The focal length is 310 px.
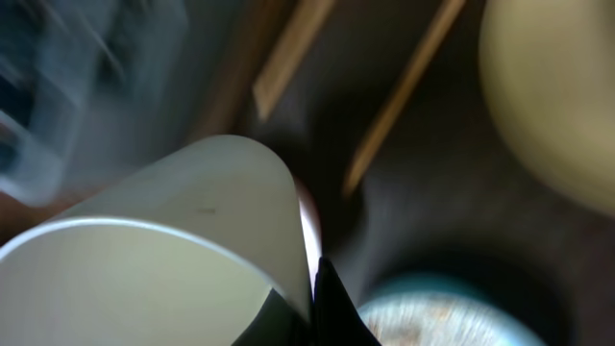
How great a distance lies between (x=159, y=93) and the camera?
0.610 feet

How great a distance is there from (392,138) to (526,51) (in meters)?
0.084

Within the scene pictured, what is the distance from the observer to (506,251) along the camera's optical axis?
18.6 cm

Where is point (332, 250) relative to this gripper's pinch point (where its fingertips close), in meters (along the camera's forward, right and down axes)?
(0.121, 0.019, 0.020)

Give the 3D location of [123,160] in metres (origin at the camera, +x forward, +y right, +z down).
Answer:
(0.198, -0.116, -0.007)

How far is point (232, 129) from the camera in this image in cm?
22.4

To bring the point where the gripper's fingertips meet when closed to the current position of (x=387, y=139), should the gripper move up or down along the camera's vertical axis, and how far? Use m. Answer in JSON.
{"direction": "up", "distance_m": 0.055}

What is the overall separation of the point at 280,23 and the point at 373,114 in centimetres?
8.6

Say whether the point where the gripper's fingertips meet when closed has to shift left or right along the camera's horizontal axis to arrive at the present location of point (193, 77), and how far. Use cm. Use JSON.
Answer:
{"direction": "left", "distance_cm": 7.2}

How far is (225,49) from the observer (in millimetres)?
211

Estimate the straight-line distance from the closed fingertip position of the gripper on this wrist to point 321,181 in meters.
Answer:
0.121

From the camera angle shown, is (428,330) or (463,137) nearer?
(463,137)

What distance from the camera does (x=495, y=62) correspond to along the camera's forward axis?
0.173 m

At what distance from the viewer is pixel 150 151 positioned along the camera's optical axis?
0.676ft

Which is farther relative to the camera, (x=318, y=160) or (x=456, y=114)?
(x=318, y=160)

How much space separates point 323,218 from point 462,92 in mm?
116

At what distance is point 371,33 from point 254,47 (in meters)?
0.078

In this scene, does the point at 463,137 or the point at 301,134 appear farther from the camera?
the point at 301,134

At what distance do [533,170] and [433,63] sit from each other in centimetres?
8.3

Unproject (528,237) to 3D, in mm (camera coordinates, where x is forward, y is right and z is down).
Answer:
(181, 131, 39)

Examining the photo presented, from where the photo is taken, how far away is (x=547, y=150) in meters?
0.172

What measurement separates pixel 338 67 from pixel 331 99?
0.066 ft

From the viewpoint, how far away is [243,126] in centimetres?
22.2

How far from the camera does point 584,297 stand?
0.583 feet

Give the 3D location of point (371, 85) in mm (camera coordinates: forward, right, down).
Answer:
(194, 41, -54)
